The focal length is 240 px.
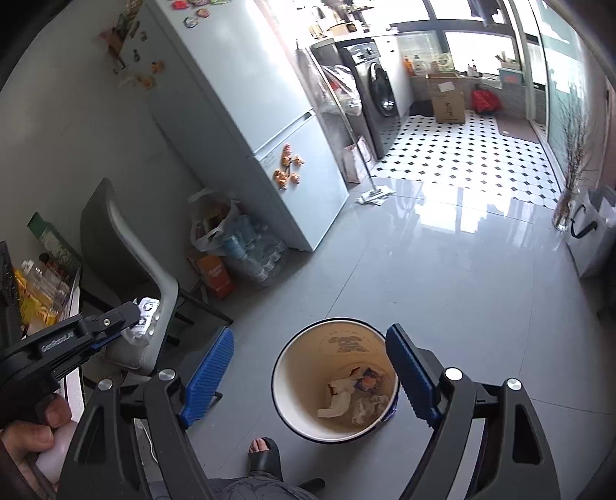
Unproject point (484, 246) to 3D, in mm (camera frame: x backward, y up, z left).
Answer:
(-821, 79, -773)

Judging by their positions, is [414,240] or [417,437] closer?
[417,437]

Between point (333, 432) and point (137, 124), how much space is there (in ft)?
4.621

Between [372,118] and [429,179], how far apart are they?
1.764 ft

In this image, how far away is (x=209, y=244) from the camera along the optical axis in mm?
1001

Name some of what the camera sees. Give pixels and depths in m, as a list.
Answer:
- orange carton [215,275]: 1.161 m
- blue snack packet [367,383]: 0.546 m
- bin [285,400]: 0.412 m
- fridge [246,115]: 0.707 m

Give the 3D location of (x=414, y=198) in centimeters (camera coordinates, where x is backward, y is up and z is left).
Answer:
(-115.9, 35.9, -57.7)

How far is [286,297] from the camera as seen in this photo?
1089mm

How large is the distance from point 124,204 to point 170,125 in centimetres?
43.6

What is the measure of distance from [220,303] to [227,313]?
9.4cm

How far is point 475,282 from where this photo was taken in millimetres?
760

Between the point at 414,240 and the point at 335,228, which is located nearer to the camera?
the point at 414,240

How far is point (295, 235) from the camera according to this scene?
1.127m

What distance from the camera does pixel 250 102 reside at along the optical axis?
701 mm

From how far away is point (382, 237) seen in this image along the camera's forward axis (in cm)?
108.6

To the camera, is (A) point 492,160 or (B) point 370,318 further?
(A) point 492,160

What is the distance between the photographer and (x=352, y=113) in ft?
3.759

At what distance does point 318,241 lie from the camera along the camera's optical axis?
3.909 ft
